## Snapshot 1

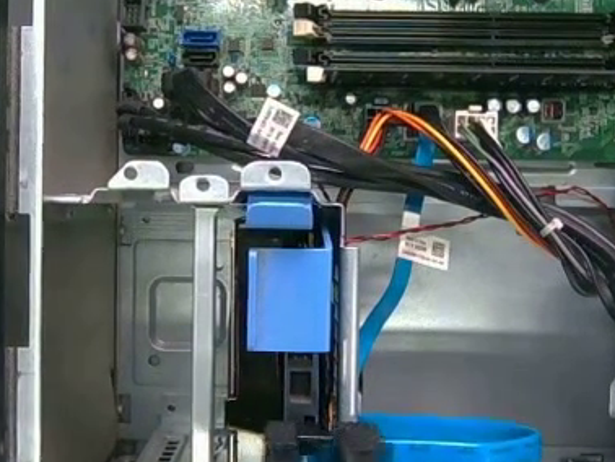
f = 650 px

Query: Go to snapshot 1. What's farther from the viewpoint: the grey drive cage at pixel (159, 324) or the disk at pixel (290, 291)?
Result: The grey drive cage.
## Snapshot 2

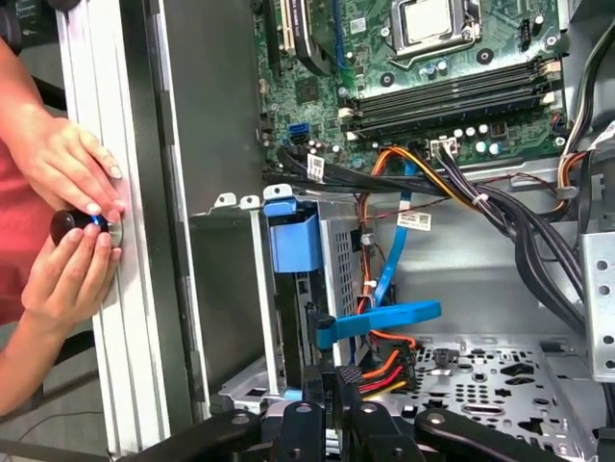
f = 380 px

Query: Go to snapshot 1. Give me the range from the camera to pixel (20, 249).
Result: 15.1cm.
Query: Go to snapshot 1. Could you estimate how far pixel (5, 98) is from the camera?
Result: 14.7cm.
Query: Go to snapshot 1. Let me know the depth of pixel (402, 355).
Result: 32.8cm.
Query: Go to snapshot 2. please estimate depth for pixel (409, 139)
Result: 31.2cm.
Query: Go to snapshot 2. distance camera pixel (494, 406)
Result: 22.4cm.
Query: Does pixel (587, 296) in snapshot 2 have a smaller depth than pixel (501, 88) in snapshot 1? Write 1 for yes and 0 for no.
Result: 1
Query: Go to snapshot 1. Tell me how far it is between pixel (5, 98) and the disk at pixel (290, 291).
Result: 8.3cm.
